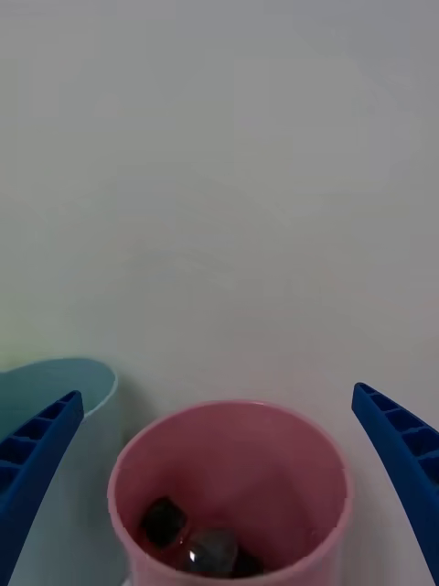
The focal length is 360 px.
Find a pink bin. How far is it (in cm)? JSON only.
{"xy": [229, 485], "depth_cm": 33.3}
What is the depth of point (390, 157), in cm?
25.0
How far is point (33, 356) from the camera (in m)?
0.506
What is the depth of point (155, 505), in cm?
30.1
